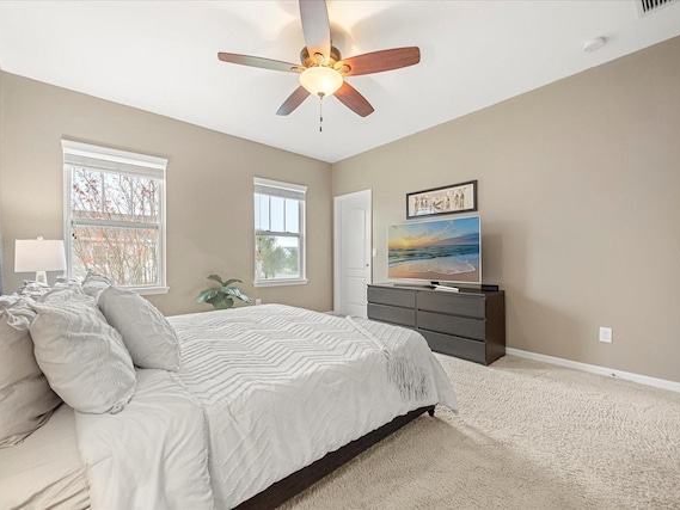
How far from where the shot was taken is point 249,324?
2.24 meters

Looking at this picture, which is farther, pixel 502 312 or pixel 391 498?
pixel 502 312

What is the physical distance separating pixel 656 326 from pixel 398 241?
2426 mm

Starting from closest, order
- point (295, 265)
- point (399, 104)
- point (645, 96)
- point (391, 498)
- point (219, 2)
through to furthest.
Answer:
1. point (391, 498)
2. point (219, 2)
3. point (645, 96)
4. point (399, 104)
5. point (295, 265)

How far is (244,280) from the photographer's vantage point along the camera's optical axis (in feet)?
14.3

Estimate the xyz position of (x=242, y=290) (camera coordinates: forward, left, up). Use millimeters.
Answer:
(4343, 1325, -484)

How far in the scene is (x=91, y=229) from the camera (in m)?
3.41

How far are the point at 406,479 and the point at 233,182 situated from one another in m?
3.85

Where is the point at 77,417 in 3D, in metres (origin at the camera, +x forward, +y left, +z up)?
(0.98, 0.80, -0.49)

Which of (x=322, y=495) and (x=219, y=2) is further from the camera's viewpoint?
(x=219, y=2)

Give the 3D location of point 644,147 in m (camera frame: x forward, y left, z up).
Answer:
(2.57, -2.45, 0.87)

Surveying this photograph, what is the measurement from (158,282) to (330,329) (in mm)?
2637

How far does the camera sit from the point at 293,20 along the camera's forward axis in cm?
224

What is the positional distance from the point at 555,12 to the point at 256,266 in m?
4.00

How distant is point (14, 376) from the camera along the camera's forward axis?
0.90 meters

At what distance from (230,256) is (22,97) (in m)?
2.43

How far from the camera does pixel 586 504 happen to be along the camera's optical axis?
136 cm

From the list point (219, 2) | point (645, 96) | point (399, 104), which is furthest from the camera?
point (399, 104)

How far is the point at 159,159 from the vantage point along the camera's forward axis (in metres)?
3.69

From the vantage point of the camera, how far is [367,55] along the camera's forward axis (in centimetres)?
215

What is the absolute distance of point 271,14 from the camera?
7.15ft

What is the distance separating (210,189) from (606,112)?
13.7 feet
